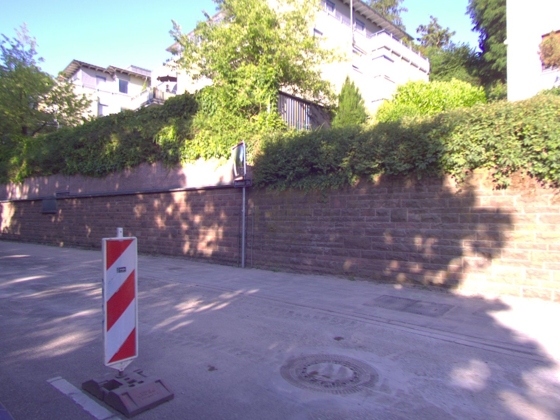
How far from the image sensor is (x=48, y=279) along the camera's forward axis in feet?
28.5

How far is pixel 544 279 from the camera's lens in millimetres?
6107

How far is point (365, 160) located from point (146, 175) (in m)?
9.88

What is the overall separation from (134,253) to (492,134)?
1222cm

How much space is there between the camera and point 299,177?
31.3ft

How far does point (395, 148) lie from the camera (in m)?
7.89

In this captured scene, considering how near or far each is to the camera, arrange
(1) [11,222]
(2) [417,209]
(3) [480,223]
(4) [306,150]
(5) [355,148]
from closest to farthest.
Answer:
(3) [480,223], (2) [417,209], (5) [355,148], (4) [306,150], (1) [11,222]

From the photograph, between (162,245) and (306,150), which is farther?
(162,245)

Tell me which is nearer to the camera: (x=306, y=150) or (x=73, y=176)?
(x=306, y=150)

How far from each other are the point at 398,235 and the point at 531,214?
2.32 meters

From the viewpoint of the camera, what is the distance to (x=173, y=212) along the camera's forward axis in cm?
1275

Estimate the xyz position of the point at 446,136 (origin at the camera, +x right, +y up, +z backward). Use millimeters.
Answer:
(3199, 1366, -7199)

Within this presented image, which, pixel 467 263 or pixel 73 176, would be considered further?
pixel 73 176

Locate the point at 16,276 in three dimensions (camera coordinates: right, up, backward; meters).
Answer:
(-6.57, -1.61, -9.22)

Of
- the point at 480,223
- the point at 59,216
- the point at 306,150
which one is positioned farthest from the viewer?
the point at 59,216

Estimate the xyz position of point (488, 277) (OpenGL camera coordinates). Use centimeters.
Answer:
(369, -116, -663)

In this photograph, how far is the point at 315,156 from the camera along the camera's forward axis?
911cm

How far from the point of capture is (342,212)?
8.59 meters

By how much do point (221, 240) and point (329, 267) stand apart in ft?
12.6

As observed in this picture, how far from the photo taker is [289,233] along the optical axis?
9.55 metres

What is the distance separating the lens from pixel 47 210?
63.2ft

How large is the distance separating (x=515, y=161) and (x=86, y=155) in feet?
57.8

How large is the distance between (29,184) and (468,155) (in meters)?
23.1
